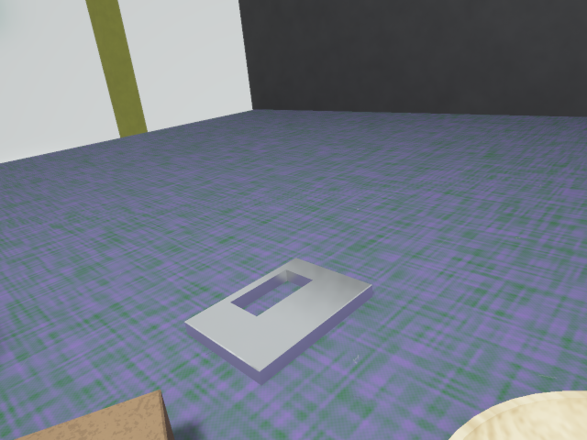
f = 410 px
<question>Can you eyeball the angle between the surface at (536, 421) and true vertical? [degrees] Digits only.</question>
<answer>46</answer>
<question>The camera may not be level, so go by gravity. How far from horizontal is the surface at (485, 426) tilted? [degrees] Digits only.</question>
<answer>63</answer>
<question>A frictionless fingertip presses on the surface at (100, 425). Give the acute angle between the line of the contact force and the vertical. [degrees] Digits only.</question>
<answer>0</answer>
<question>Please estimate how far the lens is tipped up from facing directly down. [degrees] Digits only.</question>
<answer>68</answer>
